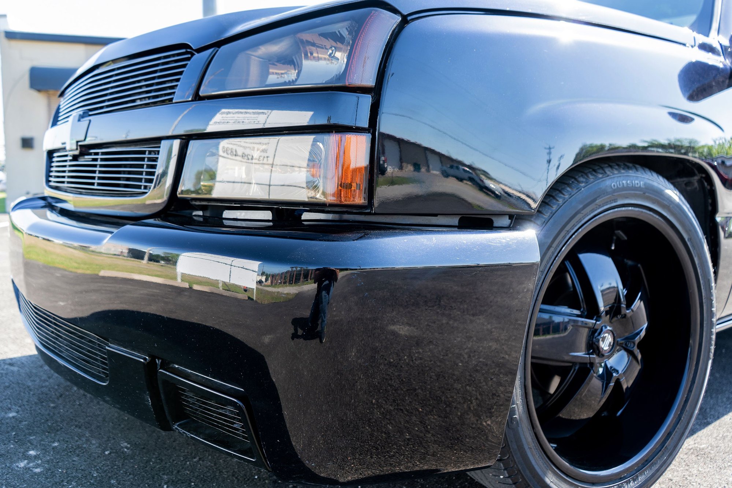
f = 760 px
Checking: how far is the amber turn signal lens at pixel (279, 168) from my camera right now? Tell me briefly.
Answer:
5 ft or so.
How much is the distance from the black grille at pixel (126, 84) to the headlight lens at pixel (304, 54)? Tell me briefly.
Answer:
Close to 2 ft.
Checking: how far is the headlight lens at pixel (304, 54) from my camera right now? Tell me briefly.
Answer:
That's 5 ft.
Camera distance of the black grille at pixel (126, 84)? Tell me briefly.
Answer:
6 ft or so.
